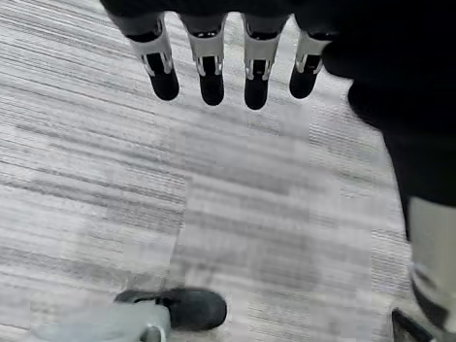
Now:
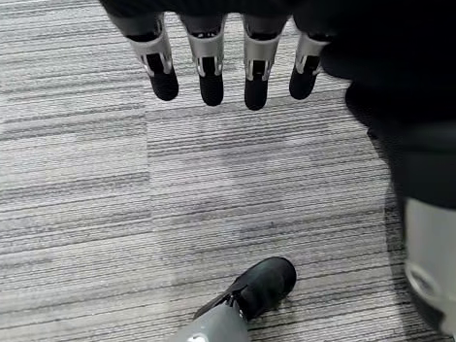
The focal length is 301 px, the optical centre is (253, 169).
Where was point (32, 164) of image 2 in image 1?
[49, 218]
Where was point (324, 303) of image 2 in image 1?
out of view
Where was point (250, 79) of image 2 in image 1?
on the gripper
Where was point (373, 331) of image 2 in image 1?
out of view
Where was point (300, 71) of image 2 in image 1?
on the gripper
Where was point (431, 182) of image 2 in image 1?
on the gripper
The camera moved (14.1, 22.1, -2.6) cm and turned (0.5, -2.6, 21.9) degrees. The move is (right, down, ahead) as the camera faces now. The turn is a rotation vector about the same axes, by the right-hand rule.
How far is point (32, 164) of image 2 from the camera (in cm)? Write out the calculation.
In image 1: (49, 218)
Lens distortion: small
With the camera's turn undone = (49, 218) rotated by (-0.5, 2.6, -21.9) degrees = (100, 288)
Parallax in y = 288 - 164 = 124 px
Pixels from centre = 288 - 169 = 119 px
Depth = (focal length * move down - pixels from centre * move ahead) / parallax = (301 * 22.1 - 119 * (-2.6)) / 124 = (6652.1 - (-309.4)) / 124 = 6961.5 / 124 = 56.1 cm
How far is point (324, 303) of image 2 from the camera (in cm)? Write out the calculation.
In image 1: out of view, so can't triangulate
Depth: about 50.9 cm
